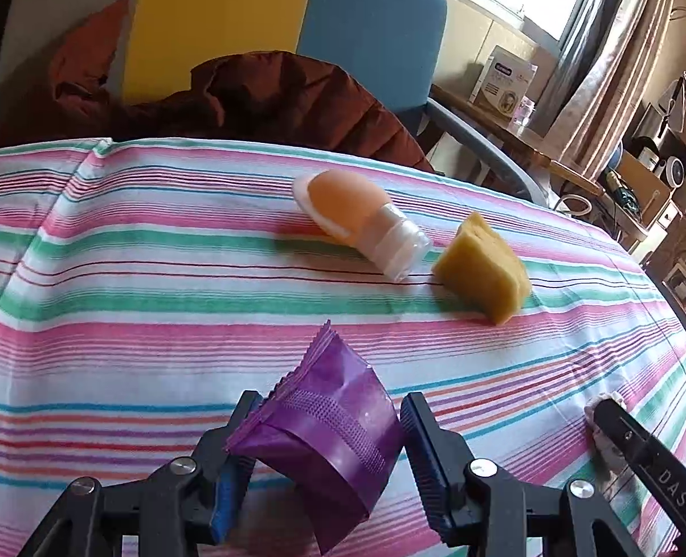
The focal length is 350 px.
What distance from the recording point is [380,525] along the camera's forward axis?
10.3 cm

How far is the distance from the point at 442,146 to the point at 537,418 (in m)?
1.391

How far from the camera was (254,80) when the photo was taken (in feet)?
1.294

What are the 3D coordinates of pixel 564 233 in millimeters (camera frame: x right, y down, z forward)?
(316, -70, 427)

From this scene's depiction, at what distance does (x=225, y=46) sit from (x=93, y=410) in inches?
30.61

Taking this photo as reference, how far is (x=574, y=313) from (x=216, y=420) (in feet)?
0.996

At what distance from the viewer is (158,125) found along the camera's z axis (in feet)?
1.438

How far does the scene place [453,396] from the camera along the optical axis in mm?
162

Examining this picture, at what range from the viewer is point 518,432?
0.513 feet

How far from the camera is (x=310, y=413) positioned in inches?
3.24

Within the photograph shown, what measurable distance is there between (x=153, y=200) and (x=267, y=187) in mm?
82

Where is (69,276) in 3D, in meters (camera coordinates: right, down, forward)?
(-0.136, -0.004, 0.136)

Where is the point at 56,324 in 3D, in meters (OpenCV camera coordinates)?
(-0.127, 0.018, 0.116)

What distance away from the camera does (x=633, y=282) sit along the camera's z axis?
0.438 m

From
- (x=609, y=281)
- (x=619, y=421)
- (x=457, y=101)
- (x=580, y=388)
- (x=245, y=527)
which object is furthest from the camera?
(x=457, y=101)

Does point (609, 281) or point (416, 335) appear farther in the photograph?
point (609, 281)

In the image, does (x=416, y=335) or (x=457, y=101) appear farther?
(x=457, y=101)

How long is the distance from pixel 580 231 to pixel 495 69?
0.761m

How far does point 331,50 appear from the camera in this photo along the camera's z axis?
69.2 centimetres

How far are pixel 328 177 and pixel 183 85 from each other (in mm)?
659

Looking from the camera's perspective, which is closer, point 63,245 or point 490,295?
point 63,245

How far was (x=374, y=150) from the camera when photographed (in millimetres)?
464

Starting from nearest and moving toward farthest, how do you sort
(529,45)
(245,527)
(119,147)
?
(245,527), (119,147), (529,45)
